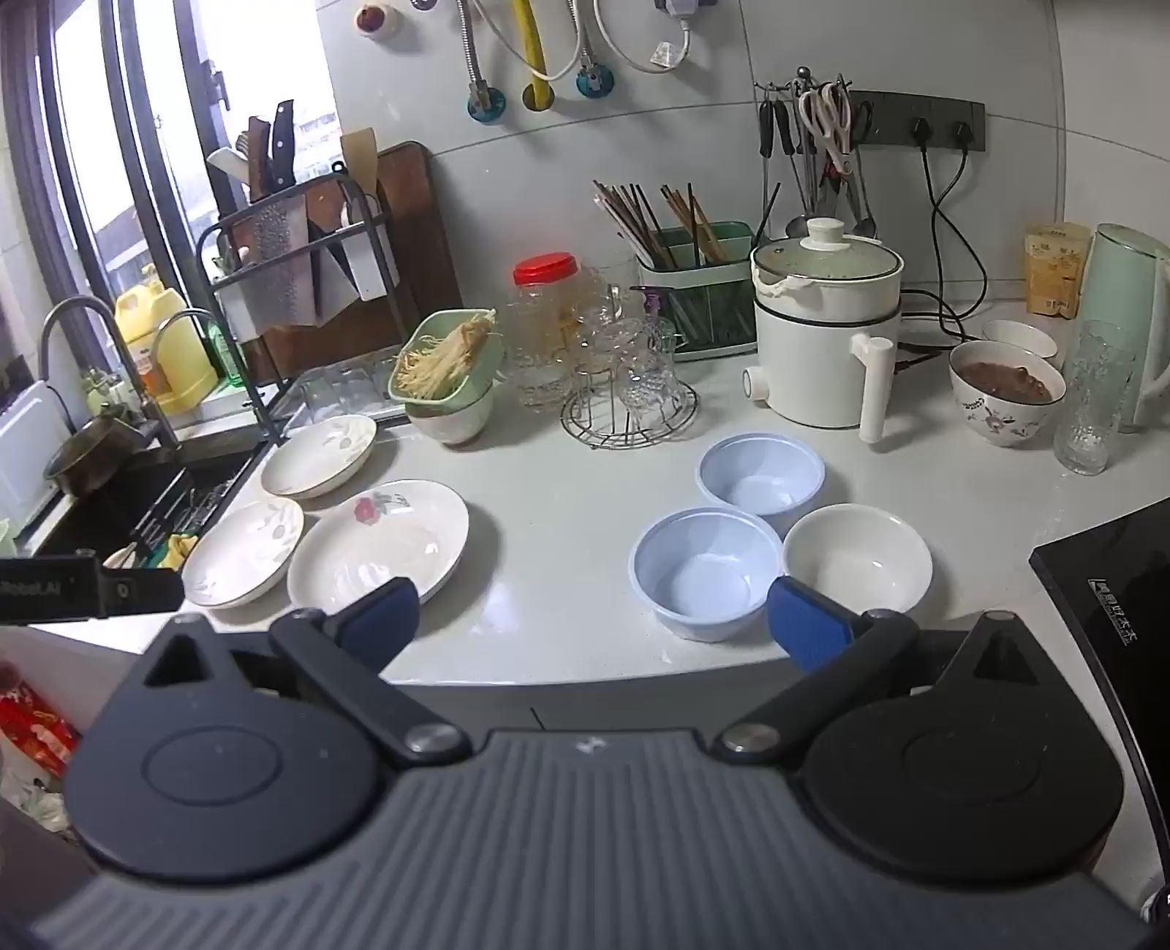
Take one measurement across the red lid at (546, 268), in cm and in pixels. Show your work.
Real span ~ 9.0 cm
Edge pixels: (512, 275), (576, 262)
Span in pixels = sqrt((576 - 512)**2 + (275 - 262)**2) = 65 px
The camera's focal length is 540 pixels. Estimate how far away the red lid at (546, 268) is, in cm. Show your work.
Depth = focal length * real span / span in pixels = 540 * 9.0 / 65 = 74.8 cm
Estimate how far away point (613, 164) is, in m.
0.70
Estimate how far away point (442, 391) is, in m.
0.63
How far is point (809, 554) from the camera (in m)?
0.41
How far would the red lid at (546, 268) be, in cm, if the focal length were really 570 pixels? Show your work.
Depth = focal length * real span / span in pixels = 570 * 9.0 / 65 = 78.9 cm
